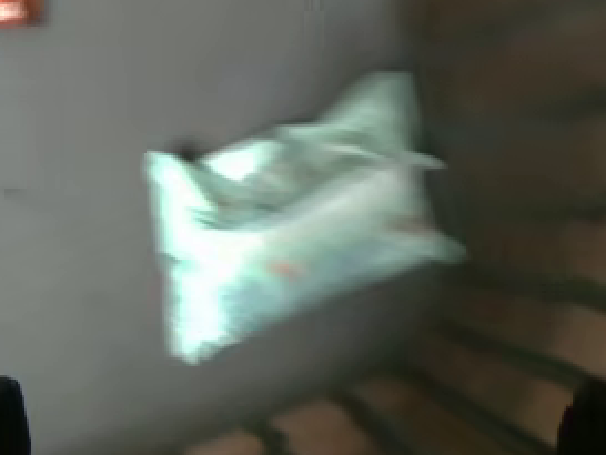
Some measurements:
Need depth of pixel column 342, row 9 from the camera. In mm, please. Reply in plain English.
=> From the viewpoint of this photo, pixel column 342, row 9 is 312 mm away.
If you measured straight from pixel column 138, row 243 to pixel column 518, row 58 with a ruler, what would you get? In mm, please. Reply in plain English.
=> Pixel column 138, row 243 and pixel column 518, row 58 are 164 mm apart.
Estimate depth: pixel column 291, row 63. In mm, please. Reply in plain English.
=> From the viewpoint of this photo, pixel column 291, row 63 is 307 mm away.
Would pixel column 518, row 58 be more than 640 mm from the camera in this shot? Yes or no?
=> No.
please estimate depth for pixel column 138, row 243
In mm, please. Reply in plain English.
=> The z-distance from the camera to pixel column 138, row 243 is 294 mm.
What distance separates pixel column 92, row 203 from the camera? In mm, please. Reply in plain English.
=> The estimated depth of pixel column 92, row 203 from the camera is 288 mm.
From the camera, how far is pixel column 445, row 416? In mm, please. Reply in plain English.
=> The distance between the lens and pixel column 445, row 416 is 282 mm.
